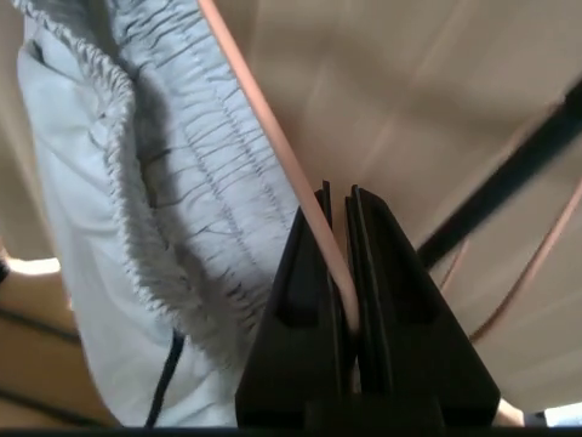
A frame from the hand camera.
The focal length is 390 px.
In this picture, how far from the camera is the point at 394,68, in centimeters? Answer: 39.3 cm
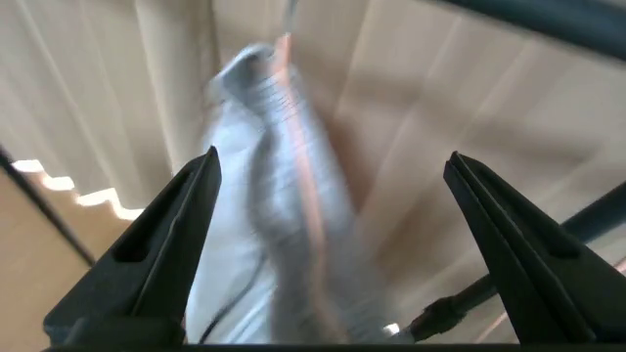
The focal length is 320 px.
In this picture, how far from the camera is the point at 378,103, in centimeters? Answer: 42.6 cm
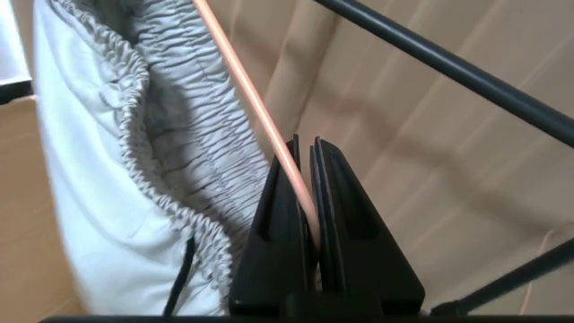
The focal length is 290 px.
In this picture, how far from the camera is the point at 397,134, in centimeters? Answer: 57.0 cm
